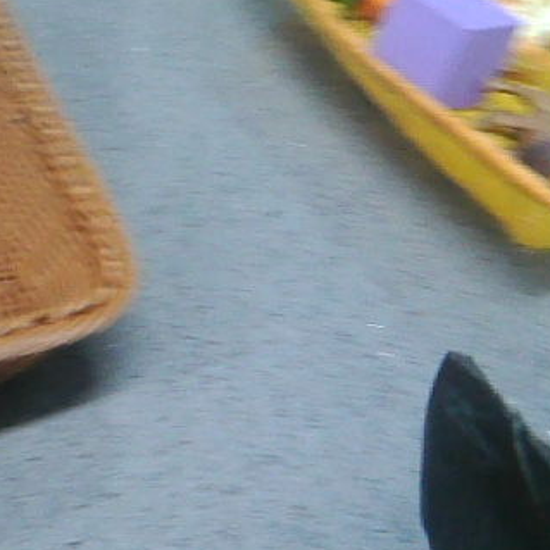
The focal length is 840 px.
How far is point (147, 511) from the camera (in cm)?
32.5
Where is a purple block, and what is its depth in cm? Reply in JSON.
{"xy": [445, 35], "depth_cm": 49.8}
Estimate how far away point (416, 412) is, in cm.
37.2
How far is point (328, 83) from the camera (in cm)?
56.9
